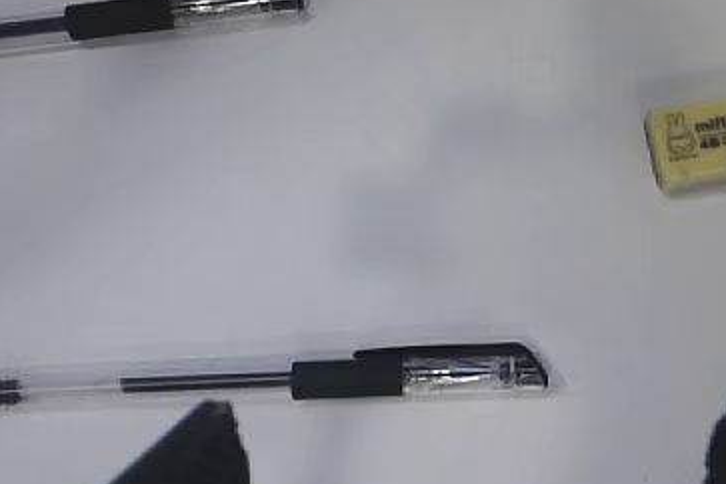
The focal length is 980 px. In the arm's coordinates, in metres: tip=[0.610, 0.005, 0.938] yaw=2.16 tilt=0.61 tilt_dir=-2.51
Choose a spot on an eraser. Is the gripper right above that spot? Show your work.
Eraser: at (713, 139)
Going straight down, the gripper lands at: (478, 411)
Offset right in the image ≈ 0.065 m
Offset up in the image ≈ 0.073 m
Image right, in the arm's axes = (cos(yaw), sin(yaw)) = (cos(2.16), sin(2.16)) = (-0.556, 0.831)
Image up, in the arm's axes = (-sin(yaw), cos(yaw)) = (-0.831, -0.556)
Move = offset right * image right + offset up * image up = 0.065 * (-0.556, 0.831) + 0.073 * (-0.831, -0.556) = (-0.097, 0.013) m
New position = tip + move = (0.610, 0.005) + (-0.097, 0.013) = (0.513, 0.018) m
Distance to move = sqrt((-0.097)^2 + 0.013^2) = 0.098 m
Lined up (within 0.02 m)? 0.098 >= 0.02, so no
